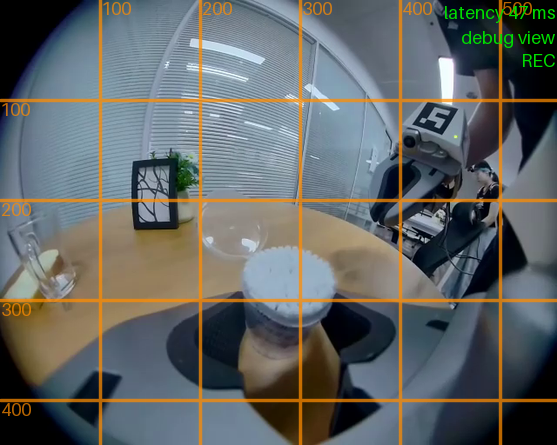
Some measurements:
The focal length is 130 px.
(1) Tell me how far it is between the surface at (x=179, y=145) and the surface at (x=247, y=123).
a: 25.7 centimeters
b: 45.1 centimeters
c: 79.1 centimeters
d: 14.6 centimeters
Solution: b
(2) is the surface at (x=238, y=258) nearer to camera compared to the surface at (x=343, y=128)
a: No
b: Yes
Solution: b
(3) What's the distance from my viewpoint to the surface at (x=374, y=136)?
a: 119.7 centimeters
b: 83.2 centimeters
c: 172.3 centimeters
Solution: c
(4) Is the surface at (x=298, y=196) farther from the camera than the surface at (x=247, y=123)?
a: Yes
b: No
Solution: a
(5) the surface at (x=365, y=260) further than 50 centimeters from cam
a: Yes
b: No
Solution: b
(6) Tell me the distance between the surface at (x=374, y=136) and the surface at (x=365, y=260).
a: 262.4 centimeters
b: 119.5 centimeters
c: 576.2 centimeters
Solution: a
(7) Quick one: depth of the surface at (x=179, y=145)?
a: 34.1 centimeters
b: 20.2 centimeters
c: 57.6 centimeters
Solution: c
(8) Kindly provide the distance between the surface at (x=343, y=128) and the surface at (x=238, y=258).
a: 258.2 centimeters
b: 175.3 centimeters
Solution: b
